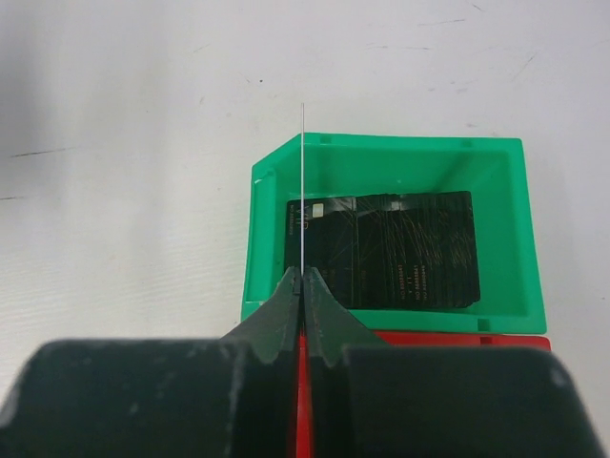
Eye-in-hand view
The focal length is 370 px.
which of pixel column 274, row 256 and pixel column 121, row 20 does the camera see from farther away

It's pixel column 121, row 20.

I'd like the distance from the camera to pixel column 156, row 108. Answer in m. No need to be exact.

Somewhere near 0.33 meters.

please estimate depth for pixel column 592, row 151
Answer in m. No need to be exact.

About 0.31 meters from the camera.

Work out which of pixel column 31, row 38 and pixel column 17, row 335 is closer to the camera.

I'd say pixel column 17, row 335.

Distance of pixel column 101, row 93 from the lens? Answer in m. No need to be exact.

I'd estimate 0.34 meters.

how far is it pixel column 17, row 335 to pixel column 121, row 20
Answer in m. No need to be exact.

0.30 meters or so.

